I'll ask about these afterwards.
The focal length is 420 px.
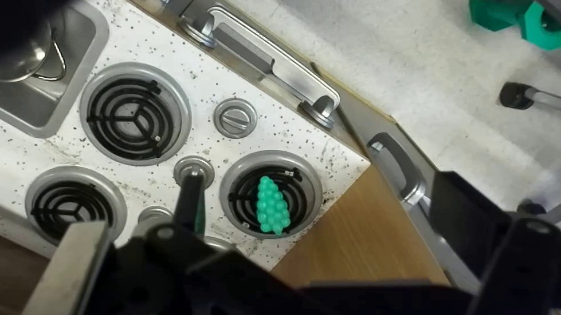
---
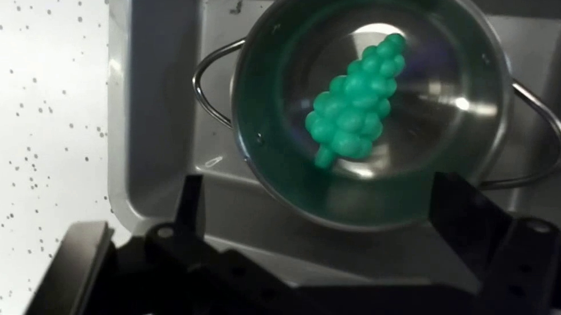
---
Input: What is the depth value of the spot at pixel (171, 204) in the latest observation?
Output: I'd say 270 millimeters.
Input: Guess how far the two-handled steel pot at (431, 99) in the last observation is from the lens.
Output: Close to 233 millimeters.
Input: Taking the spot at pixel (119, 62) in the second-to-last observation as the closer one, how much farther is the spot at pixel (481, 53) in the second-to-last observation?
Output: 620 millimeters farther.
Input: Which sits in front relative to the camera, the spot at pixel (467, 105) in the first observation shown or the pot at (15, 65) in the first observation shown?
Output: The pot at (15, 65) in the first observation shown is nearer.
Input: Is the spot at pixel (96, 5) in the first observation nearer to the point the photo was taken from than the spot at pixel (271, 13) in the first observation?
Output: yes
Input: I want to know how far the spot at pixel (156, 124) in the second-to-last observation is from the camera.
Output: I'd say 507 millimeters.
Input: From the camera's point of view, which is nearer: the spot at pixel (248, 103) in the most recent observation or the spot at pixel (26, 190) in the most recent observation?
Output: That's the spot at pixel (248, 103) in the most recent observation.
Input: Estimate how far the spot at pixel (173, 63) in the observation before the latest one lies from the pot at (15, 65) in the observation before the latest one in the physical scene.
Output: My estimate is 191 millimeters.
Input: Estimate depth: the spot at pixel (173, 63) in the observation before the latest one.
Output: It's about 483 millimeters away.
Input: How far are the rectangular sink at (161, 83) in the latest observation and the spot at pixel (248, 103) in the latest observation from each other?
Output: My estimate is 67 millimeters.
